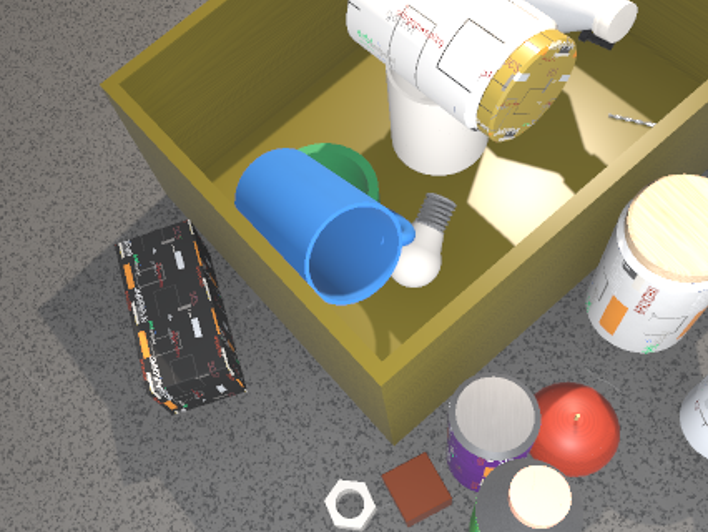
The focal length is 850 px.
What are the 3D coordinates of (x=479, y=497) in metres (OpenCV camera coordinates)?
(0.071, 0.133, 0.501)

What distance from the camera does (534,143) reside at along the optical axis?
0.733 m

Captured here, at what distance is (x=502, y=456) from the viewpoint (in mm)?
507

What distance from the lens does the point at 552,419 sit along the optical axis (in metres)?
0.588

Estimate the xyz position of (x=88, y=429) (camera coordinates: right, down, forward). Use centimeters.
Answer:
(-21.5, 13.3, 66.9)

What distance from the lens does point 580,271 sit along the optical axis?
0.658 metres

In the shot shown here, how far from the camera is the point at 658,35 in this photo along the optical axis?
735 mm

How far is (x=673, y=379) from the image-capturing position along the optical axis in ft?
2.132

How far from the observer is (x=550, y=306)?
0.676 meters

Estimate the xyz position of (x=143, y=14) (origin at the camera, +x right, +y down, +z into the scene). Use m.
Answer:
(-0.212, -0.255, 0.835)

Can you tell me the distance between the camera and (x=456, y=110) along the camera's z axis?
0.575 m

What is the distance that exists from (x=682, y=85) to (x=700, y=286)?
10.56 inches

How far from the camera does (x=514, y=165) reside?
2.385 feet
